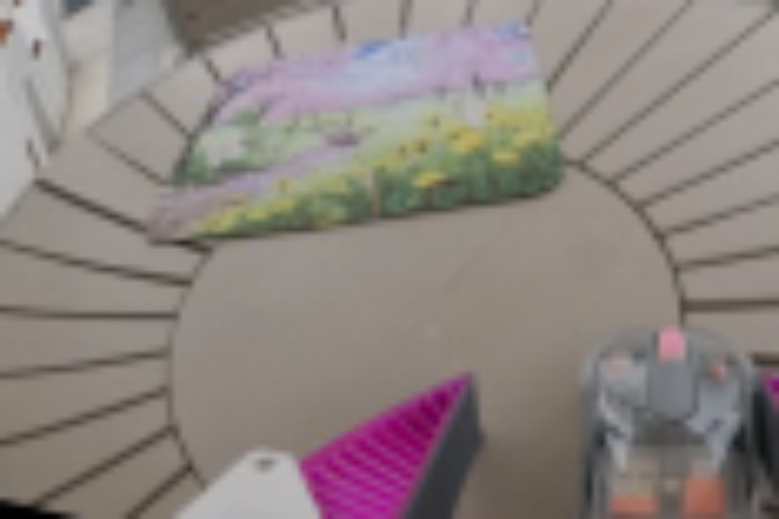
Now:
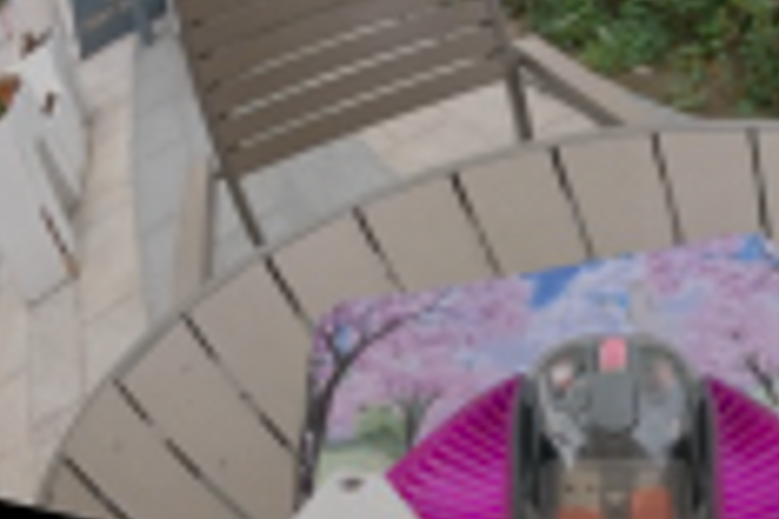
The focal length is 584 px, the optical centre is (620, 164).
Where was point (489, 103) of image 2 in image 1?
hidden
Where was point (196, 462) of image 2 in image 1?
[124, 158]
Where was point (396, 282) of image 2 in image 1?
[277, 61]
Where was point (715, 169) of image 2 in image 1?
out of view
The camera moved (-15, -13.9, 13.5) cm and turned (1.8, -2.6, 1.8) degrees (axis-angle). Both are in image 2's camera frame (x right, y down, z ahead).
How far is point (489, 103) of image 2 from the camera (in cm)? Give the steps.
Same point in image 1: hidden, so can't triangulate
Estimated depth ~ 218.0 cm
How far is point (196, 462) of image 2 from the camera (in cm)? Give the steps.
Same point in image 1: (124, 158)
Lens distortion: too large to triangulate
Estimated depth ~ 21.1 cm
